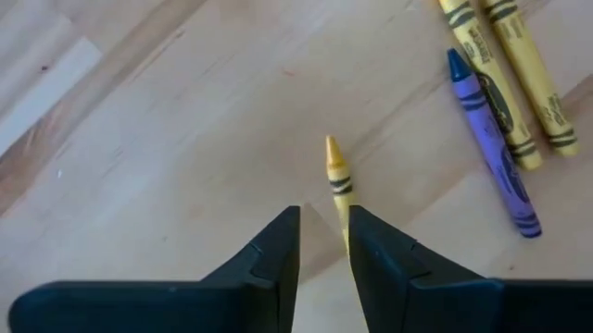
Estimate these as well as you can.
Take the yellow paper-wrapped crayon at x=338, y=172 as the reference point: in the frame, is the purple crayon at x=466, y=84 up or down from it?
up
To end up at the purple crayon at x=466, y=84, should the yellow paper-wrapped crayon at x=338, y=172 be nudged left or right?
right
